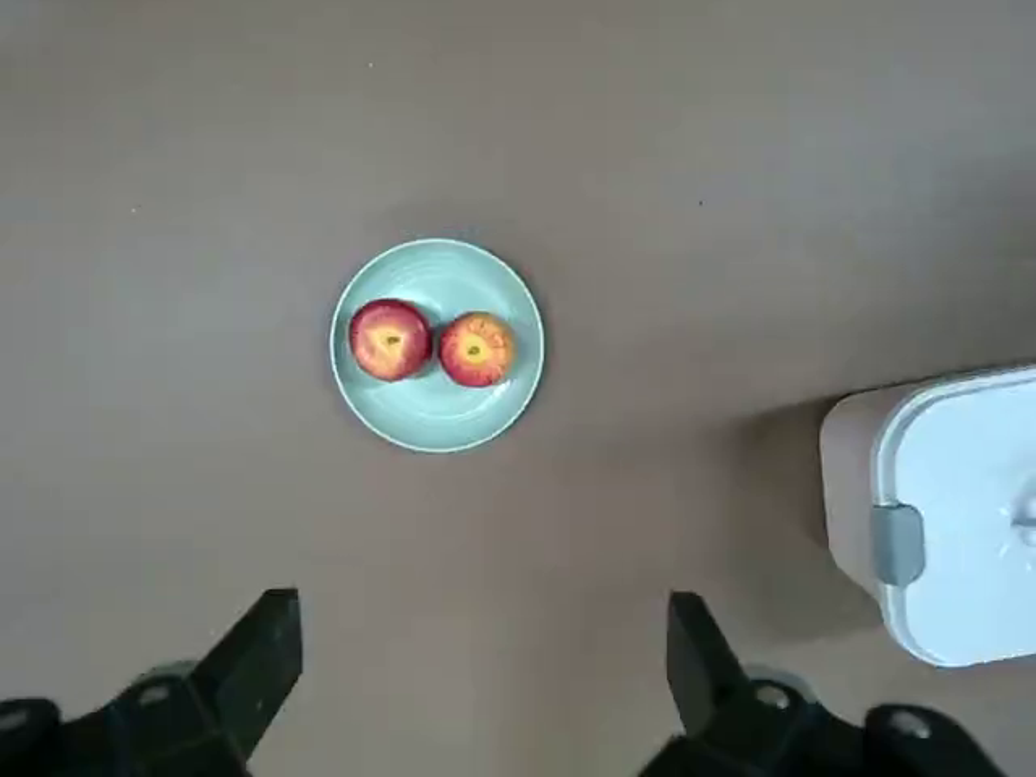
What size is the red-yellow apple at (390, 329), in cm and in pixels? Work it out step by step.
True size ≈ 6.9 cm
Opposite edges: (390, 300), (390, 381)
Apparent size = 381 - 300 = 81 px
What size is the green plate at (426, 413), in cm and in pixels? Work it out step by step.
True size ≈ 20.1 cm
Opposite edges: (331, 346), (544, 346)
Apparent size = 544 - 331 = 213 px
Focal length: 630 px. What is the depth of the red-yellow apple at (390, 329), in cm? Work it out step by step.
Depth = focal length * true size / apparent size = 630 * 6.9 / 81 = 53.7 cm
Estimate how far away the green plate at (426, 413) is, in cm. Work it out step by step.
Depth = focal length * true size / apparent size = 630 * 20.1 / 213 = 59.5 cm
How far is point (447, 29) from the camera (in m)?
0.580
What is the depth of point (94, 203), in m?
0.580
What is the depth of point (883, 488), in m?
0.505
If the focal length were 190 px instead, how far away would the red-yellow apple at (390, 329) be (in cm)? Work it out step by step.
Depth = focal length * true size / apparent size = 190 * 6.9 / 81 = 16.2 cm
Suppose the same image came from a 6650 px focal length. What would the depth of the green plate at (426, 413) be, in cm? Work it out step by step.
Depth = focal length * true size / apparent size = 6650 * 20.1 / 213 = 627.5 cm
